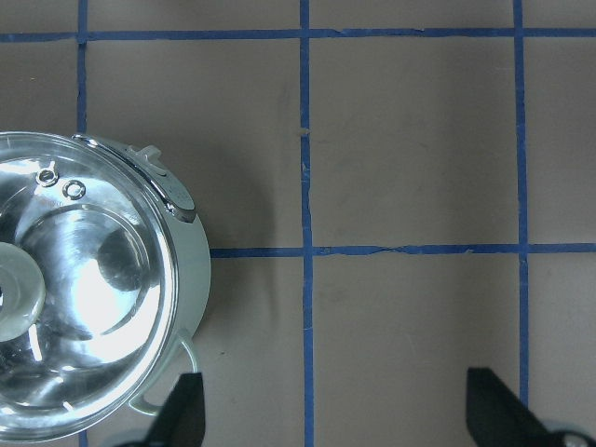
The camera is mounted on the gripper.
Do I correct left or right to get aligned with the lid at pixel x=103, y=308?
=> left
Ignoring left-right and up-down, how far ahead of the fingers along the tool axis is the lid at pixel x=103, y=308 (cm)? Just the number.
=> 23.9
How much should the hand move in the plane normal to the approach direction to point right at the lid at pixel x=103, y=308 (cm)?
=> left by 19.5, down by 4.8
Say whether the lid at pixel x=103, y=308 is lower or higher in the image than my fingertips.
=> higher
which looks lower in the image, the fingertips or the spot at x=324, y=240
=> the fingertips
